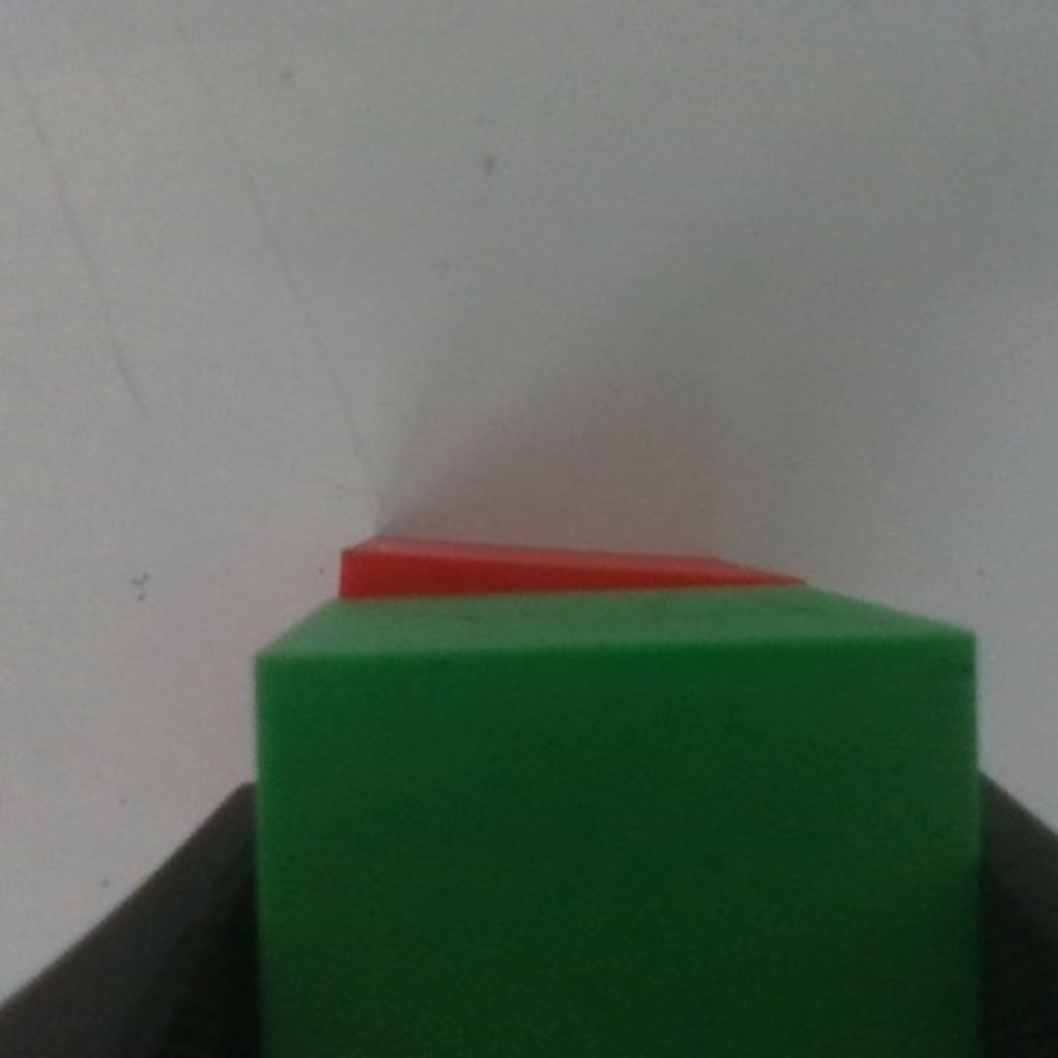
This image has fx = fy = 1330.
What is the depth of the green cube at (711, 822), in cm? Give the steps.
True span ≈ 5.2 cm
Edges: (260, 822), (977, 822)
Apparent span = 977 − 260 = 717 px
Distance = focal length × true span ÷ apparent span = 1330 × 5.2 ÷ 717 = 9.6 cm
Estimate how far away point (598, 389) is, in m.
0.189
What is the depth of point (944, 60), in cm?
19.0
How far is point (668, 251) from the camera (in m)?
0.188
